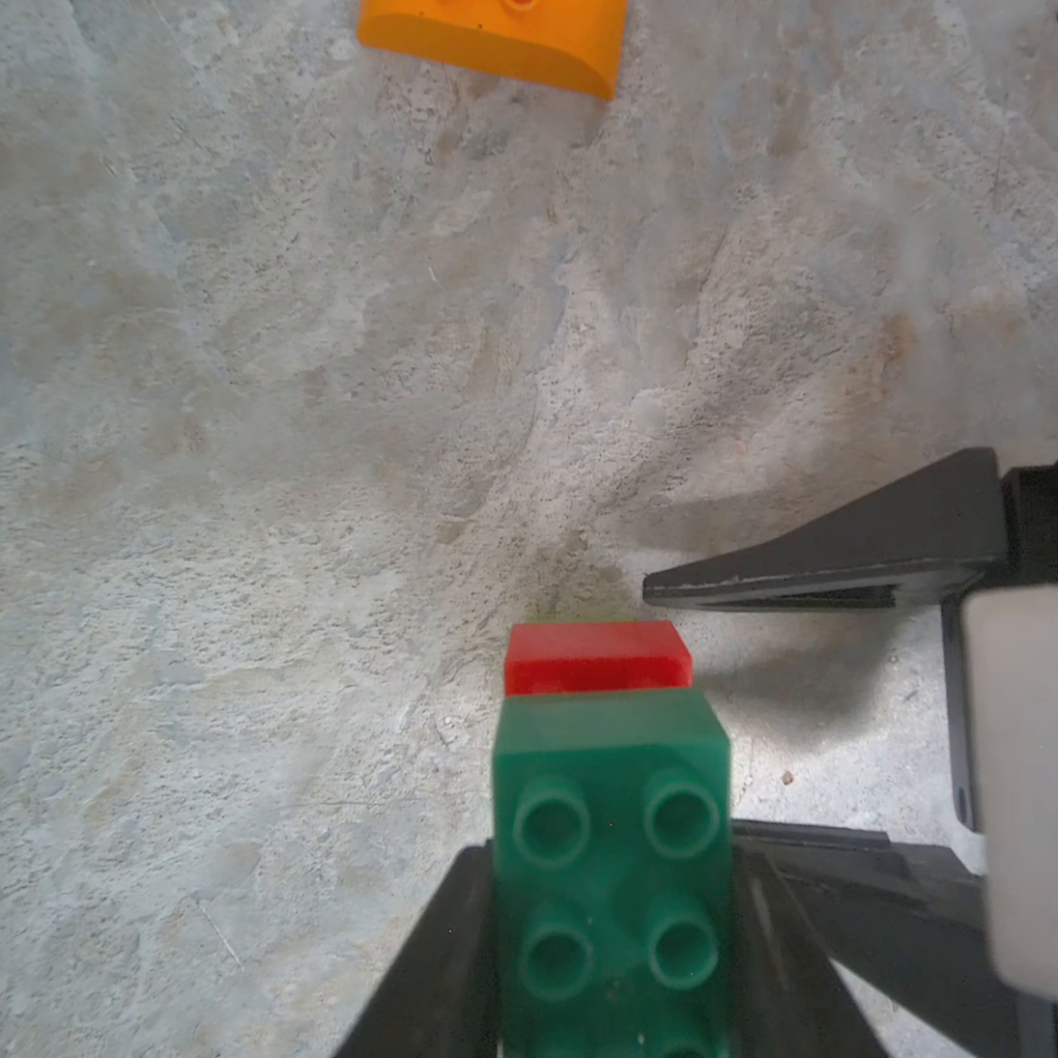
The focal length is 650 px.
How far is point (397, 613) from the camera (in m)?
0.174
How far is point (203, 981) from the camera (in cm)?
18.3
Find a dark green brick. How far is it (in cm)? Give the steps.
Location: (613, 765)
Edge pixels: (496, 875), (728, 872)
Size in the image = √((728 − 496)² + (875 − 872)²) = 232 px
Physical size ≈ 2.8 cm
Depth = focal length × physical size ÷ size in the image = 650 × 2.8 ÷ 232 = 7.8 cm
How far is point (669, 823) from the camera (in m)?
0.080
